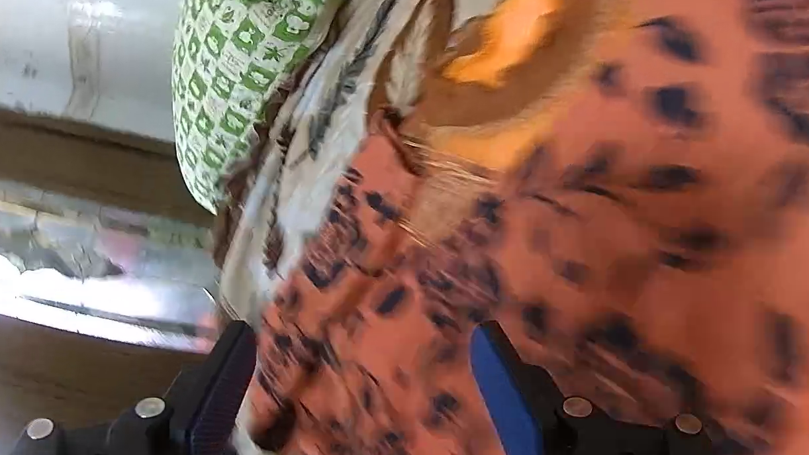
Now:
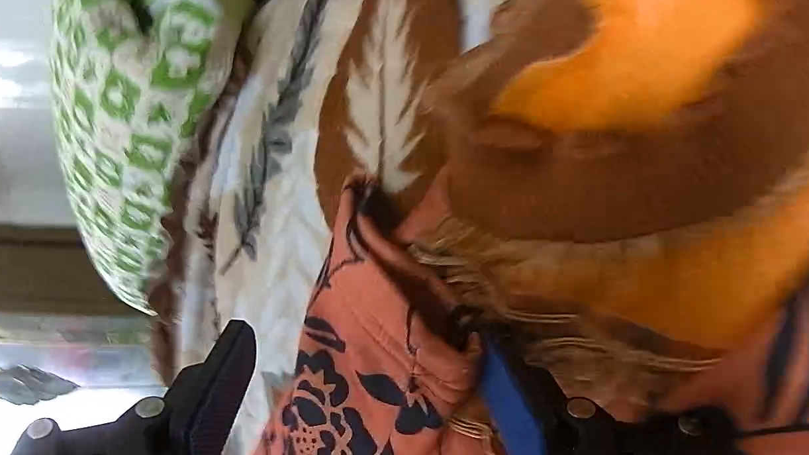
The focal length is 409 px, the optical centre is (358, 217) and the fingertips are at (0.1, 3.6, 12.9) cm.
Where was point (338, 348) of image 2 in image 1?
[353, 184]
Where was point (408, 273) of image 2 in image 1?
[396, 147]
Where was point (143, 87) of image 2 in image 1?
[266, 34]
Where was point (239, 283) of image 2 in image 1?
[300, 177]
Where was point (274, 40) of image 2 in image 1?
[357, 22]
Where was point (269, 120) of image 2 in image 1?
[345, 72]
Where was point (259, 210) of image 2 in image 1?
[326, 128]
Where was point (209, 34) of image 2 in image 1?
[317, 11]
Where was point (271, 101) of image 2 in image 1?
[348, 60]
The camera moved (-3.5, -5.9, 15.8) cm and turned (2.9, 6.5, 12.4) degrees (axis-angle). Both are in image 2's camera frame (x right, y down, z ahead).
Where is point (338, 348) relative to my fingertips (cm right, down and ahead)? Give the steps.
Match in image 1: (353, 184)
Lens distortion: small
With the camera's turn undone = (353, 184) rotated by (-2.9, -6.5, -12.4) degrees = (302, 211)
Disparity in y = 211 - 348 = -137 px
Pixels from centre = 211 - 217 = -6 px
Depth = (focal length * move down - pixels from centre * move ahead) / disparity = (409 * (-5.9) - (-6) * 15.8) / (-137) = (-2413.1 - (-94.8)) / (-137) = -2318.3 / (-137) = 16.9 cm
Right of the camera: about -0.9 cm
Down from the camera: about 5.6 cm
Offset = (right, down, depth) - fingertips = (-0.9, 5.6, 16.9) - (0.1, 3.6, 12.9) = (-1.0, 2.0, 4.0) cm
Between the fingers? no
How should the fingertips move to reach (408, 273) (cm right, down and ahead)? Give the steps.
Match in image 1: (396, 147)
Lens distortion: small
With the camera's turn undone = (396, 147) rotated by (-2.9, -6.5, -12.4) degrees = (336, 167)
Disparity in y = 167 - 273 = -106 px
Pixels from centre = 167 - 217 = -50 px
Depth = (focal length * move down - pixels from centre * move ahead) / disparity = (409 * (-5.9) - (-50) * 15.8) / (-106) = (-2413.1 - (-790)) / (-106) = -1623.1 / (-106) = 15.3 cm
Right of the camera = (x - centre x) * depth / focal length = (408 - 358) * 15.3 / 409 = 1.9 cm
Down from the camera = (y - centre y) * depth / focal length = (273 - 217) * 15.3 / 409 = 2.1 cm
Offset = (right, down, depth) - fingertips = (1.9, 2.1, 15.3) - (0.1, 3.6, 12.9) = (1.8, -1.5, 2.4) cm
Between the fingers? no
